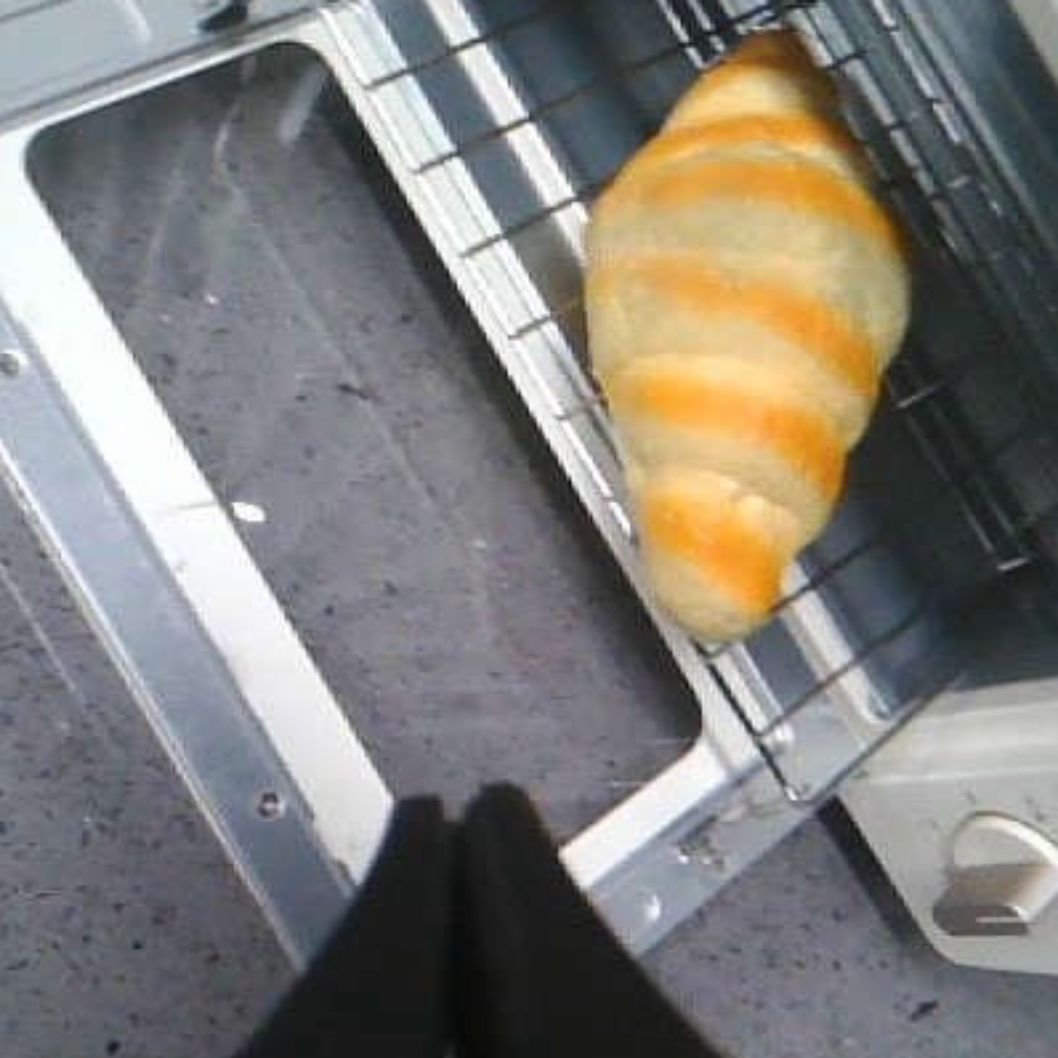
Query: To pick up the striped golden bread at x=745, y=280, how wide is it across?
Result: Approximately 7.3 cm.
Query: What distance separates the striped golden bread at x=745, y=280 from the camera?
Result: Somewhere near 29.1 cm.
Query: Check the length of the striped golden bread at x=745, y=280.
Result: 11.5 cm or so.
